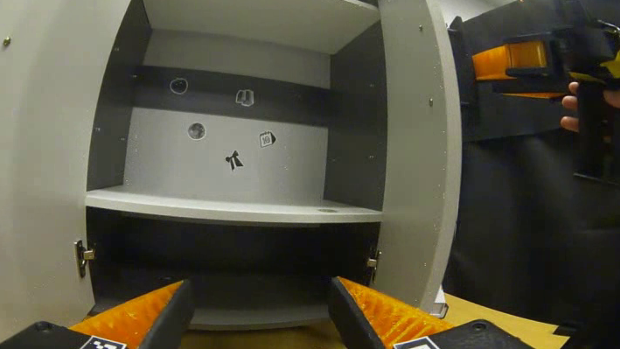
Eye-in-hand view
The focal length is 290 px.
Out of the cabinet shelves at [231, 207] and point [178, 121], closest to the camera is the cabinet shelves at [231, 207].
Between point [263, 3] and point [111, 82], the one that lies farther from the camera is point [263, 3].
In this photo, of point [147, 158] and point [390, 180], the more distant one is point [147, 158].
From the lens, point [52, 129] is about 17.9 cm away.
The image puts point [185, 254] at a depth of 58.0 cm.
